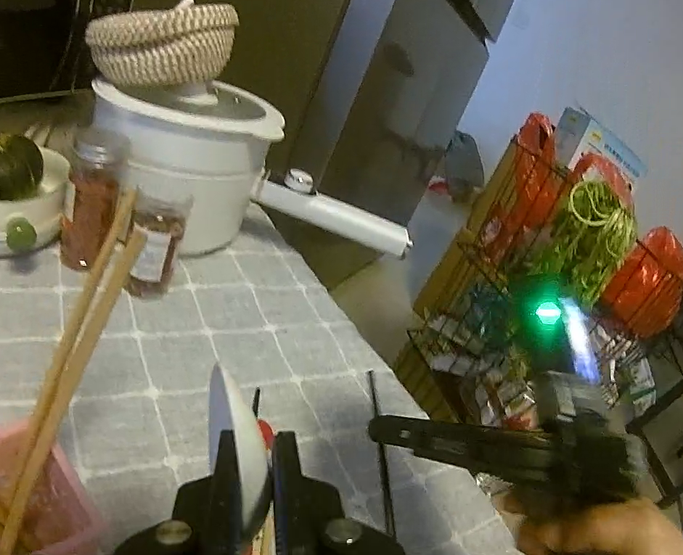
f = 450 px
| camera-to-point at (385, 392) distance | 472 millimetres. |
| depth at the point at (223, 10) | 417 millimetres. |
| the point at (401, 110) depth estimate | 830 millimetres. |
